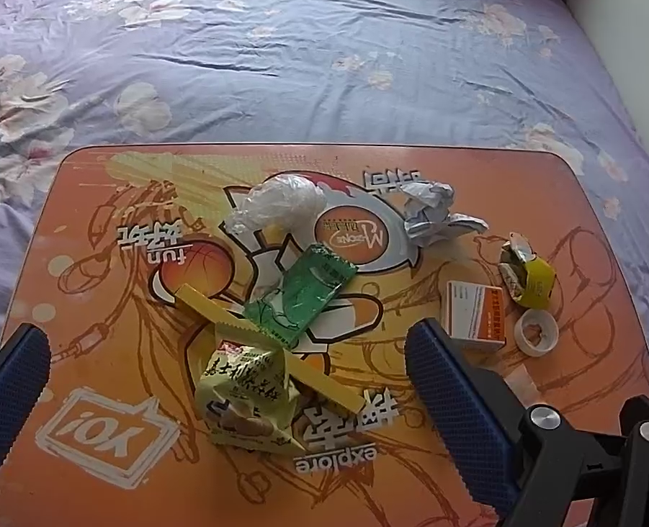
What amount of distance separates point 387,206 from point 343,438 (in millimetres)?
209

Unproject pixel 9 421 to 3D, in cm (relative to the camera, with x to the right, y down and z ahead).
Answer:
(-6.8, 4.0, 7.8)

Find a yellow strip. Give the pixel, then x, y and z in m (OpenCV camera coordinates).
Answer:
[203, 306], at (-0.084, 0.031, 0.304)

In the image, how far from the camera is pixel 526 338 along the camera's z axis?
13.45 inches

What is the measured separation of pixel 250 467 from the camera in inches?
10.47

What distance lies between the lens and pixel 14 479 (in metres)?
0.225

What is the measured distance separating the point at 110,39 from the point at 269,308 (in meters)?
0.947

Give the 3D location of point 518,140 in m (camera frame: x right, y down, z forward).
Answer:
(0.439, -0.250, 0.883)

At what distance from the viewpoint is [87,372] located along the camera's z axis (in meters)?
0.279

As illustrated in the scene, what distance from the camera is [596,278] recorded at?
0.385 m

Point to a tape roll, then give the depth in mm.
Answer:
(538, 332), 346 mm

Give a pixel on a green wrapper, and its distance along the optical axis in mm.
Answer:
(298, 295), 329 mm

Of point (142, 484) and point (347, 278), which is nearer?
point (142, 484)

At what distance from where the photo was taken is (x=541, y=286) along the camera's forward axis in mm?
336

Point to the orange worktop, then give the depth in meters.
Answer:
(158, 512), 0.239 meters

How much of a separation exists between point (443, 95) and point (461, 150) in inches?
21.61

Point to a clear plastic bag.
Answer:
(276, 201)

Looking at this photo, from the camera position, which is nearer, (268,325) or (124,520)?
(124,520)

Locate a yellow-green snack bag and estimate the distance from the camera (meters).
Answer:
[245,400], 0.259 meters

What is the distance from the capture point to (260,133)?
2.528 ft

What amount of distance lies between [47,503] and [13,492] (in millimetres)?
27

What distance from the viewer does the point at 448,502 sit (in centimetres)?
26.8

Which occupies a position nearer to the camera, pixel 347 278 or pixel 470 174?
pixel 347 278
